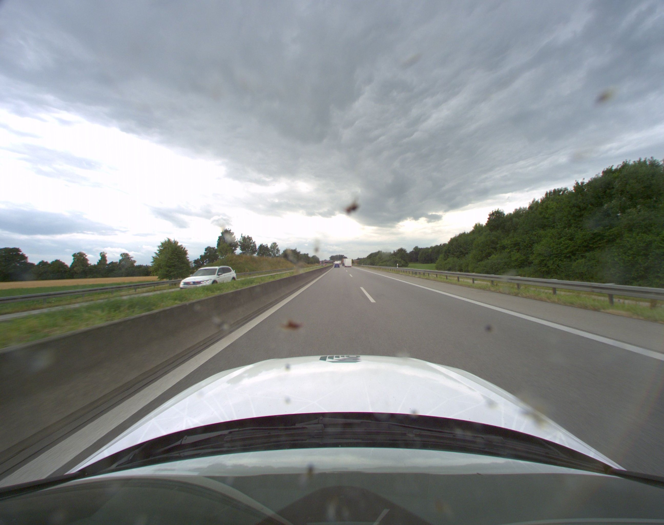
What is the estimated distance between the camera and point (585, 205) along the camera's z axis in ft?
117

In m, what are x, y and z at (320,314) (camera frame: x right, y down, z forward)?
(-0.48, 1.58, 7.44)

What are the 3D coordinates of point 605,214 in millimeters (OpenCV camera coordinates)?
(36006, -6132, 33205)

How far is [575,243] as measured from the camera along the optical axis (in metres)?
34.3

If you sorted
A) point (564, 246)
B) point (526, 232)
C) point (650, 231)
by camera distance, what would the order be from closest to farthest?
point (650, 231)
point (564, 246)
point (526, 232)

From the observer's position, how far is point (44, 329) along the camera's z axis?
3.16m

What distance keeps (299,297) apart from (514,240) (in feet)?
162

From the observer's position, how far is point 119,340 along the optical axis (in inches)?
130

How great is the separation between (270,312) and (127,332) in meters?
4.60

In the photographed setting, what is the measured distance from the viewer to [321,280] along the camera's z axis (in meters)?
22.2

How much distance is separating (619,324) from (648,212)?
3761cm

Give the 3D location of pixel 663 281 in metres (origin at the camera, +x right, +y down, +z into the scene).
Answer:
(30.20, 1.82, 22.92)

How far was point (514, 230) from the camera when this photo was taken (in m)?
57.3

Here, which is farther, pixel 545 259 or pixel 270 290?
pixel 545 259

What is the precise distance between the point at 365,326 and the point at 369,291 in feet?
23.6

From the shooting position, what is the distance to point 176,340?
4282mm

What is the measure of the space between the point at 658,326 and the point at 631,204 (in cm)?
3976

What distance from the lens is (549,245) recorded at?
3648cm

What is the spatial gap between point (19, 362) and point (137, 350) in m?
1.31

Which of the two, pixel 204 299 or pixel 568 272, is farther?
pixel 568 272

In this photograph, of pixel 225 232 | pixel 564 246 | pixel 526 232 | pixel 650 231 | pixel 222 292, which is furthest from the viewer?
pixel 225 232

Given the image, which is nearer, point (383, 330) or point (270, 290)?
point (383, 330)

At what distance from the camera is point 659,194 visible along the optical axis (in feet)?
95.6
